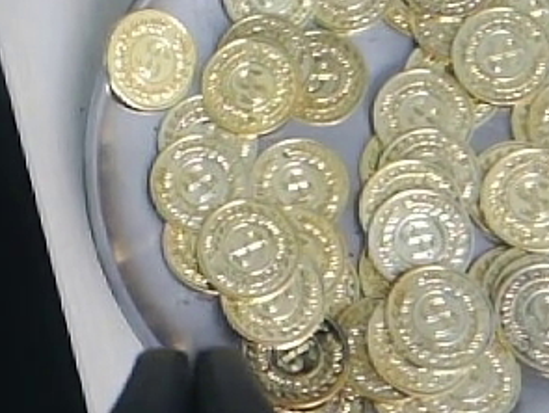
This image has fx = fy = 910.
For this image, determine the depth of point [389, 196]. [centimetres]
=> Approximately 31.4 cm.
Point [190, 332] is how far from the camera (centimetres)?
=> It's 30.3 cm away.
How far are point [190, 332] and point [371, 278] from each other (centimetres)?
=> Around 6.3 cm.
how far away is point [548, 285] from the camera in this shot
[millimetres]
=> Its depth is about 311 mm.
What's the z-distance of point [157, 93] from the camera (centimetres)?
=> Close to 31.2 cm.
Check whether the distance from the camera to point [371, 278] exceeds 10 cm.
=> Yes.
